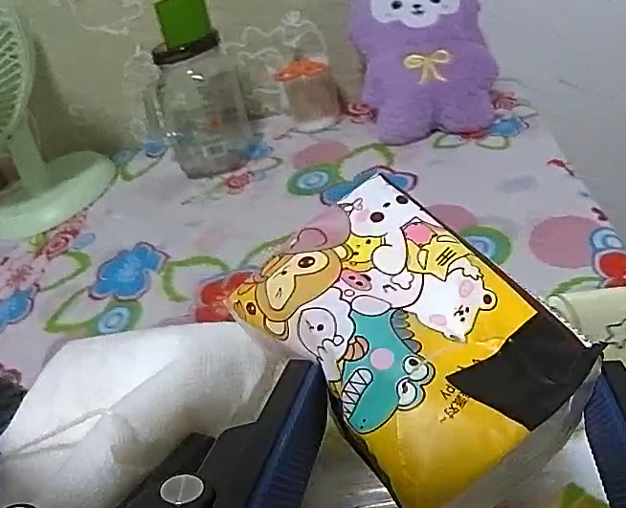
Q1. Where along the depth axis is pixel 217,401, counting from the camera? Tell me briefly.
A1. About 0.137 m from the camera.

Q2. How distant is pixel 217,401 from pixel 289,30? Tell me briefly.
A2. Approximately 0.612 m.

Q3. Depth-wise, pixel 289,30 or pixel 350,408: which comes first? Tell me briefly.
A3. Looks like pixel 350,408.

Q4. I'd like the distance from the camera to pixel 301,222. Answer in a sentence.
A4. The camera is 0.504 m from pixel 301,222.

Q5. At what distance from the camera does pixel 350,62 appear? Answer in a sentence.
A5. That's 0.689 m.

Q6. Pixel 59,437 or pixel 413,101, which one's closer? Answer in a sentence.
A6. It looks like pixel 59,437 is nearer.

